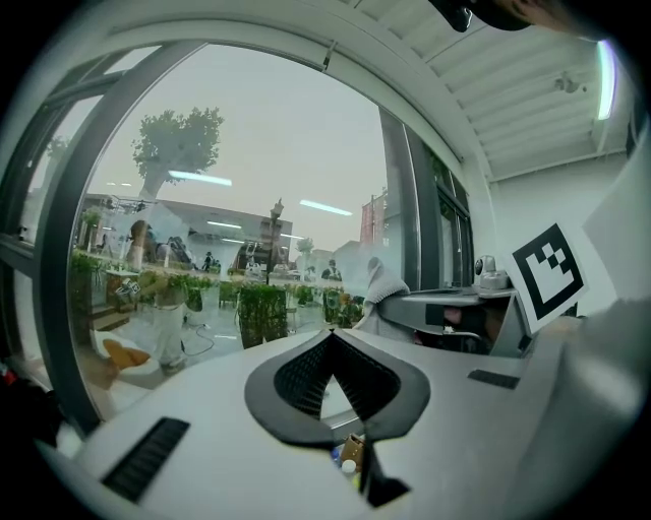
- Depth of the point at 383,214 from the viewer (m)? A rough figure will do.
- Approximately 1.03 m.
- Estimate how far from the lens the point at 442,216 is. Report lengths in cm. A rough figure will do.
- Looks like 108 cm.
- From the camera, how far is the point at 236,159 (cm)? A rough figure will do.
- 66 cm.
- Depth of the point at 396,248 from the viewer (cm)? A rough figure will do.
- Roughly 100 cm from the viewpoint.
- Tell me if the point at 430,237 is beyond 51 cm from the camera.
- yep
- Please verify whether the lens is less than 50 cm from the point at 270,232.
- nope
